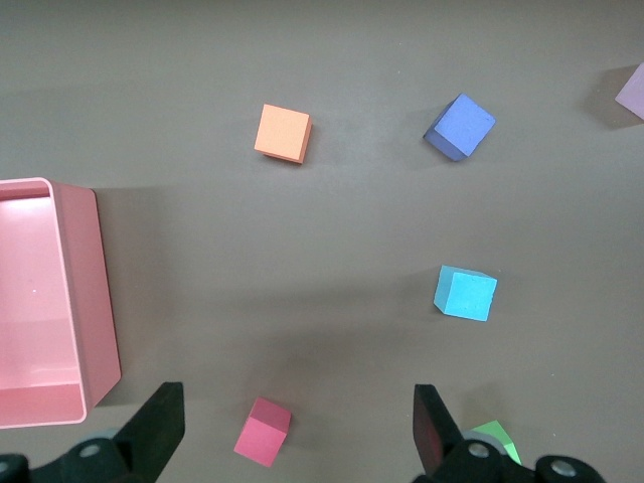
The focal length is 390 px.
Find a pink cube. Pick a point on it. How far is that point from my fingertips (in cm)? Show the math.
Where the fingertips would meet: at (300, 393), depth ≈ 16.4 cm
Pink cube: at (263, 437), depth ≈ 54.4 cm
Ahead = object depth - fingertip depth = 54.4 - 16.4 = 38.0 cm
Right of the fingertips ≈ -7.7 cm
Down from the fingertips ≈ 20.6 cm
Total distance = sqrt(ahead^2 + right^2 + down^2) = sqrt(38.0^2 + (-7.7)^2 + 20.6^2) = 43.9 cm
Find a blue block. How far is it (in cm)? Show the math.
Pixel: (461, 126)
Opposite edges: (440, 113), (478, 143)
Size in the image = sqrt((478 - 440)^2 + (143 - 113)^2) = 48 px
Real size ≈ 6.2 cm
Depth = focal length * real size / size in the image = 390 * 6.2 / 48 = 50.4 cm
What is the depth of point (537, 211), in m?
0.566
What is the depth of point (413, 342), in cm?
59.0
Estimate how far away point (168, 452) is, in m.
0.134
